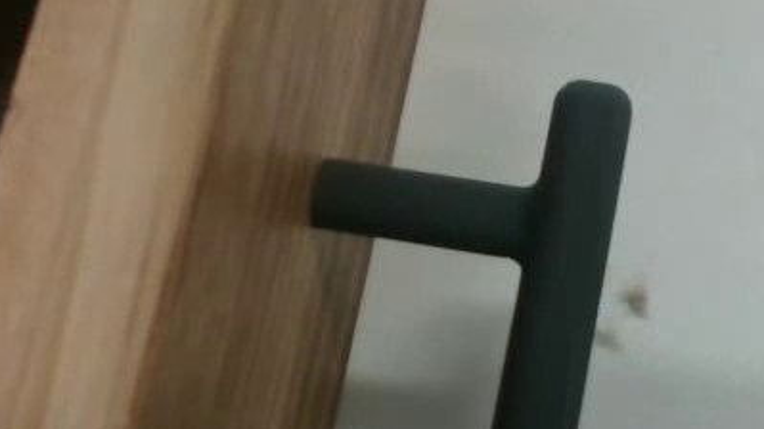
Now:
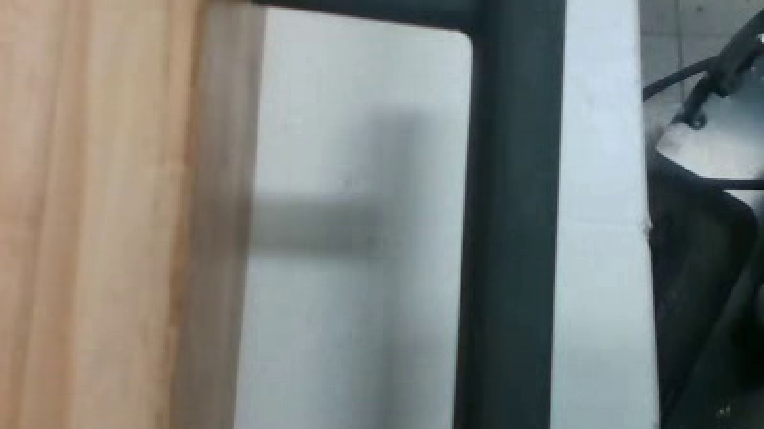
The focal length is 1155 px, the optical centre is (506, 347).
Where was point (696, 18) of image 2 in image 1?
out of view
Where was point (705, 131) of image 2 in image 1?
out of view
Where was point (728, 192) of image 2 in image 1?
out of view
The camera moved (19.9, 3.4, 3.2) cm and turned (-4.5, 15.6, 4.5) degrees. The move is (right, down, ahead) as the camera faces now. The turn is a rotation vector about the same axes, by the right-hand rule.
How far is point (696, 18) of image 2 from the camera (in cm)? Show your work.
Same point in image 1: out of view, so can't triangulate
Depth ≈ 100.7 cm
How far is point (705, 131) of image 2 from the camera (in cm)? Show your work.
Same point in image 1: out of view, so can't triangulate
Depth ≈ 79.6 cm
